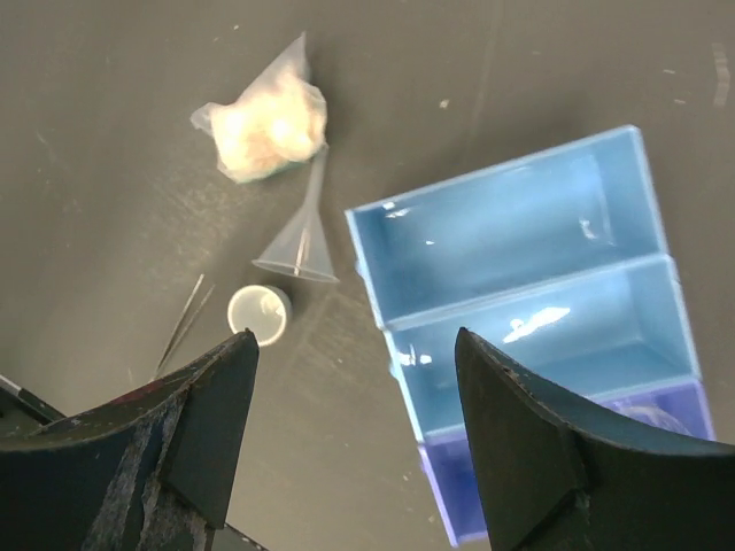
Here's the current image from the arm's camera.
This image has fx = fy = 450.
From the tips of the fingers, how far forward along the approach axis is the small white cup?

approx. 4.8 inches

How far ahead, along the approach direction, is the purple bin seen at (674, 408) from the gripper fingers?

approx. 1.2 inches

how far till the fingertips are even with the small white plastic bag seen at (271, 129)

approx. 7.9 inches

